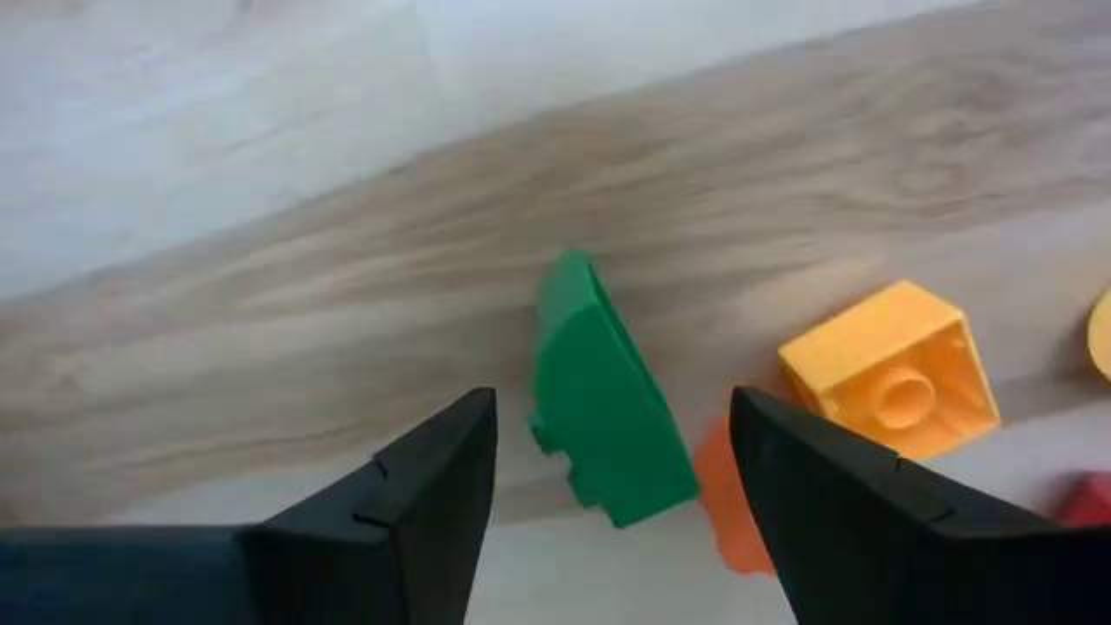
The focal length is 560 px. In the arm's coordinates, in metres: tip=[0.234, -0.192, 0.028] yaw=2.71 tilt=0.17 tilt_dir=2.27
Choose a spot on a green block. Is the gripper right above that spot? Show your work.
Green block: at (598, 391)
Going straight down, the gripper lands at: (612, 416)
Error right in the picture ≈ -0.004 m
Error up in the picture ≈ 0.009 m
Picture right, in the arm's axes = (cos(yaw), sin(yaw)) = (cos(2.71), sin(2.71)) = (-0.908, 0.418)
Picture up, in the arm's axes = (-sin(yaw), cos(yaw)) = (-0.418, -0.908)
Move = error right · picture right + error up · picture up = -0.004 · (-0.908, 0.418) + 0.009 · (-0.418, -0.908) = (0.000, -0.010) m
Target = tip + move = (0.234, -0.192) + (0.000, -0.010) = (0.234, -0.202) m
Length of the move = √(0.000² + (-0.010)²) = 0.010 m
Lined up (within 0.02 m)? 0.010 < 0.02, so yes
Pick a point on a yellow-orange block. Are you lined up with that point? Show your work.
Yellow-orange block: at (894, 375)
Going straight down, the gripper lands at: (612, 416)
Error right in the picture ≈ 0.061 m
Error up in the picture ≈ 0.003 m
Picture right, in the arm's axes = (cos(yaw), sin(yaw)) = (cos(2.71), sin(2.71)) = (-0.908, 0.418)
Picture up, in the arm's axes = (-sin(yaw), cos(yaw)) = (-0.418, -0.908)
Move = error right · picture right + error up · picture up = 0.061 · (-0.908, 0.418) + 0.003 · (-0.418, -0.908) = (-0.057, 0.023) m
Target = tip + move = (0.234, -0.192) + (-0.057, 0.023) = (0.177, -0.169) m
Length of the move = √((-0.057)² + 0.023²) = 0.061 m
Lined up (within 0.02 m)? 0.061 ≥ 0.02, so no
